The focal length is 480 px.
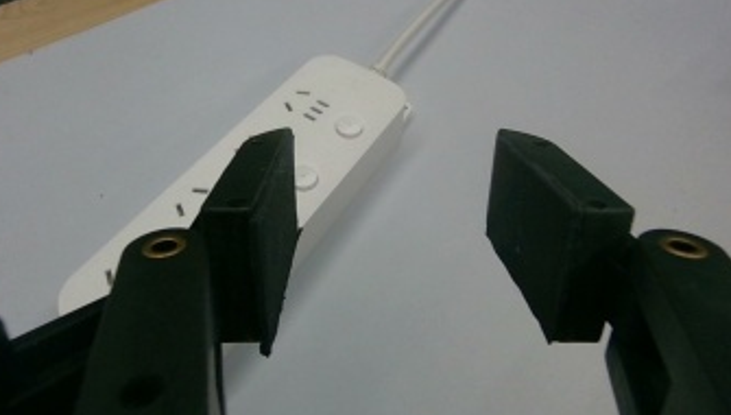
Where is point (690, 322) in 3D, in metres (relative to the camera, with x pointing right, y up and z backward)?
(0.042, -0.015, -0.061)

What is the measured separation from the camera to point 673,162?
0.991 ft

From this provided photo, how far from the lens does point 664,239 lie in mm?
78

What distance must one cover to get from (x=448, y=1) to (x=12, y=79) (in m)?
0.325

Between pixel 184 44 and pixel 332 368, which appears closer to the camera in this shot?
pixel 332 368

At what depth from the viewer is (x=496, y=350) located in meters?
0.230

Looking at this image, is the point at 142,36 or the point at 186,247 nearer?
the point at 186,247

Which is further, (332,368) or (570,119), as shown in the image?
(570,119)

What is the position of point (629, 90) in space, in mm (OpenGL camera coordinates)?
(190, 84, -338)

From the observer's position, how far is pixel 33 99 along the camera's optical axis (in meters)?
0.296

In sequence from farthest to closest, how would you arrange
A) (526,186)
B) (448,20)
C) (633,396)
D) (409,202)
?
(448,20)
(409,202)
(526,186)
(633,396)

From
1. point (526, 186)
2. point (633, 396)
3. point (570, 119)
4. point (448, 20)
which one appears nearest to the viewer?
point (633, 396)

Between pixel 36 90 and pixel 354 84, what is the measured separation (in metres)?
0.210

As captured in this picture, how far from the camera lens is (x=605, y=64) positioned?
352 millimetres

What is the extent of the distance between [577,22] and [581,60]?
48 millimetres

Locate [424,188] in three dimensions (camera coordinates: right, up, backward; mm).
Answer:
(35, 11, -279)

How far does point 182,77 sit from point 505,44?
0.781 feet

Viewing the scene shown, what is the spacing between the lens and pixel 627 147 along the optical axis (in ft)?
1.007

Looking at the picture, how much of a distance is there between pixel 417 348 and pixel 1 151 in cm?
26.3

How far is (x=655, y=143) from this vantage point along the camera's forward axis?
12.24 inches

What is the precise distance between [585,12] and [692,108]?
119 millimetres

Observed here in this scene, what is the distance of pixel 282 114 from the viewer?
261 mm

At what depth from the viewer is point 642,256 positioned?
7.5 cm
